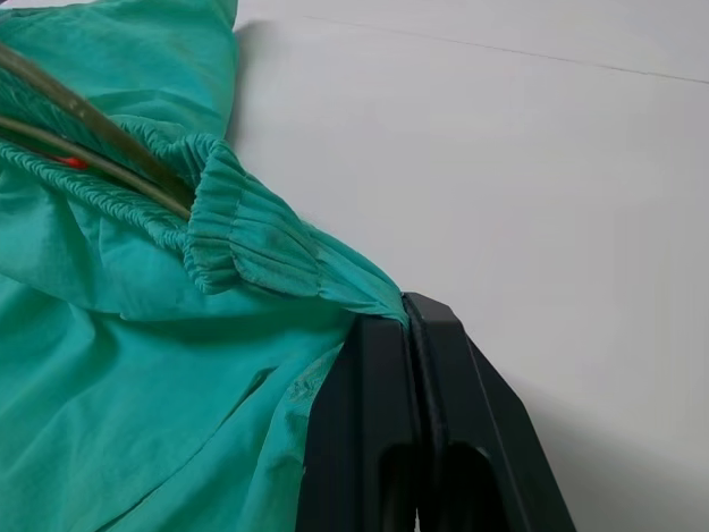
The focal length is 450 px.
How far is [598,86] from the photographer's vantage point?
25.7 cm

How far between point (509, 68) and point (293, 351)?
25.5cm

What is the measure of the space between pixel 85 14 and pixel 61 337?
0.671 feet

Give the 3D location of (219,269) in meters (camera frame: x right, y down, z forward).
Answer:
(-0.027, 0.001, 0.091)

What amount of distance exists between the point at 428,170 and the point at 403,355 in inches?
7.32

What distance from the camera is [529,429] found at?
0.06 m

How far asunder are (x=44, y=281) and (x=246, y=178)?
11.2cm

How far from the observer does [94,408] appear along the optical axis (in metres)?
0.15

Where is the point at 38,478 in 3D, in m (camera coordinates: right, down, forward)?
(-0.103, 0.069, 0.144)

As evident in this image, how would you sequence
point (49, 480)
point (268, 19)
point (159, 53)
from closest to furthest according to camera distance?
point (49, 480) < point (159, 53) < point (268, 19)

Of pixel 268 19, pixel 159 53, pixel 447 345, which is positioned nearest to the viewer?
pixel 447 345

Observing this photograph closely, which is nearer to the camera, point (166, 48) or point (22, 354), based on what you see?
point (22, 354)

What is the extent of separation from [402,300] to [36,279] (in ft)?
0.47

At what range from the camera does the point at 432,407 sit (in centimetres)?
6.3

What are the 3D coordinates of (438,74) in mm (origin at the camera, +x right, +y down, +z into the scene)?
(54, -124, 289)

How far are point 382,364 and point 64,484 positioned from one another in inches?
5.23

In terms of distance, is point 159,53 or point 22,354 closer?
point 22,354

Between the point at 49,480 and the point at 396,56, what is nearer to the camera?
the point at 49,480

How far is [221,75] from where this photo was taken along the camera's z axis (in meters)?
0.27

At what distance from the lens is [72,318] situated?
0.561ft

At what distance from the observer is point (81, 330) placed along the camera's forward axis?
0.17 metres

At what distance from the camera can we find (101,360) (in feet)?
0.53

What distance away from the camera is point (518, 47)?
29.1 cm
